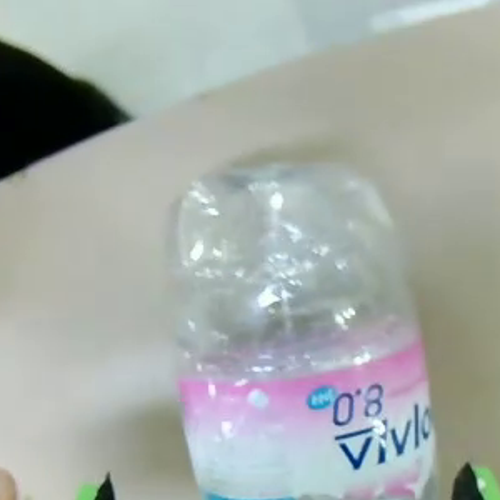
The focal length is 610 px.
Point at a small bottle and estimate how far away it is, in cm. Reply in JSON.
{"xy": [307, 450], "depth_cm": 11.9}
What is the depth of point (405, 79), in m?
0.144
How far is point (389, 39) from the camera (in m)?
0.142
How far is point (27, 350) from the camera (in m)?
0.170
